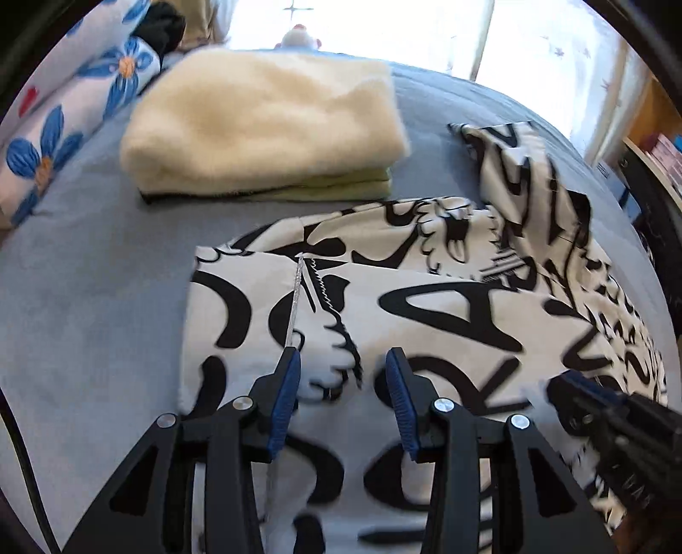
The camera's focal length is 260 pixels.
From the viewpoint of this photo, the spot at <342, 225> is 194 millimetres away.
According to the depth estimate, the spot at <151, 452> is 51 millimetres from the camera.
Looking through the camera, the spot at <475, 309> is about 156 millimetres away.
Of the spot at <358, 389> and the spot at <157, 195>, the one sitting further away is the spot at <157, 195>.
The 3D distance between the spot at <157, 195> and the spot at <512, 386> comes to 339 millimetres.
